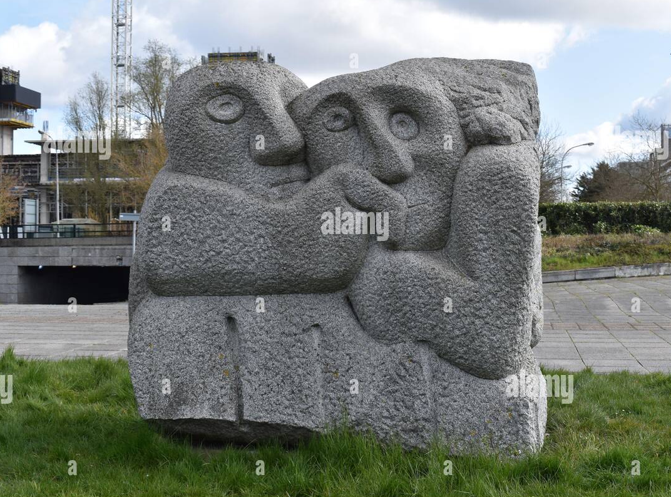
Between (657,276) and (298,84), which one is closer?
(298,84)

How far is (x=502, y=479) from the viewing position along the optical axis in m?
3.64

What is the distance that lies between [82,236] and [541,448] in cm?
3058

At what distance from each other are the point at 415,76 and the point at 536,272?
4.89 feet

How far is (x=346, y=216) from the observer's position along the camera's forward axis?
4.24 metres

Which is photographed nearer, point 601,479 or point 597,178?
point 601,479

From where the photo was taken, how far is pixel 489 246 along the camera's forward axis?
4.03 m

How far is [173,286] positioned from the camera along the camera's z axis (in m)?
4.43

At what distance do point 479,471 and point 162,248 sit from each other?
2222 millimetres

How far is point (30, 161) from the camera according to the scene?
51.5 metres

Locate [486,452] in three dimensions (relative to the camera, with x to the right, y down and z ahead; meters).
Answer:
(0.84, 1.13, 3.99)

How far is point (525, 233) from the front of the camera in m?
3.99

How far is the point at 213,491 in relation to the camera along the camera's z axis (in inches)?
146

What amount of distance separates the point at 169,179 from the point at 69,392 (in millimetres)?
2548

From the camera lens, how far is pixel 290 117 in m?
4.51

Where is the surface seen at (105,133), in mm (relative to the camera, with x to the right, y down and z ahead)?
(-13212, -6602, 42042)

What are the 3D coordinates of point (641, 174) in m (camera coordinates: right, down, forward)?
(14.71, -3.54, 34.49)

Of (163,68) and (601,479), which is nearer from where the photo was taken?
(601,479)

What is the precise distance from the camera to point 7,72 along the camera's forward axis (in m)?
57.0

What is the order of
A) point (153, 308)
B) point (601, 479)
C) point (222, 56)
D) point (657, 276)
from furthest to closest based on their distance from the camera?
1. point (222, 56)
2. point (657, 276)
3. point (153, 308)
4. point (601, 479)

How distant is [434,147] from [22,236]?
107 ft

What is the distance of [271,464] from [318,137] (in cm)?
195

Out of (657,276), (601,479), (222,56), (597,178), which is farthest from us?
(597,178)
